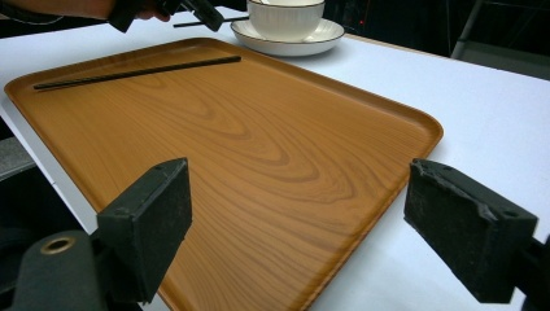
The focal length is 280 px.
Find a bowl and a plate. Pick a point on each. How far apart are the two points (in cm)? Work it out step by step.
Bowl: at (286, 20), depth ~ 38.6 cm
Plate: at (322, 42), depth ~ 39.3 cm
Gap across the image ~ 5.8 cm
Depth gap = 39.3 - 38.6 = 0.7 cm
Distance = sqrt(gap across the image**2 + depth gap**2) = sqrt(5.8**2 + 0.7**2) = 5.8 cm
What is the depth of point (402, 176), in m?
0.21
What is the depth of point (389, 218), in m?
0.18
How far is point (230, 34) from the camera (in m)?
0.50
